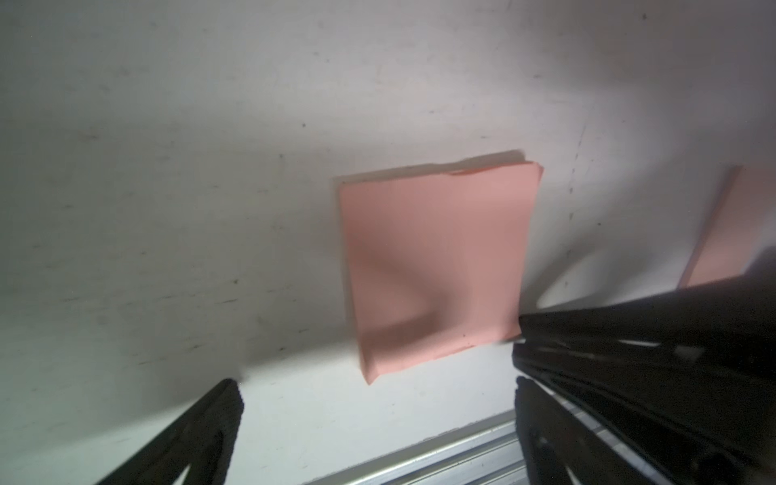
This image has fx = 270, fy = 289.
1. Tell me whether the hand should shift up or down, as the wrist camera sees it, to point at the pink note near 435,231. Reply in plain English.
Shift up.
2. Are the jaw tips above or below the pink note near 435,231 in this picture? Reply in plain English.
The jaw tips appear below the pink note near 435,231 in the picture.
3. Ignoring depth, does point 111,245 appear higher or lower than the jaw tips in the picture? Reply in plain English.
In the picture, point 111,245 appears higher than the jaw tips.
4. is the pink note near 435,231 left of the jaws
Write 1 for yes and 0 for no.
0
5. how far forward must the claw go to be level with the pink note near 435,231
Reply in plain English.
34 mm forward.
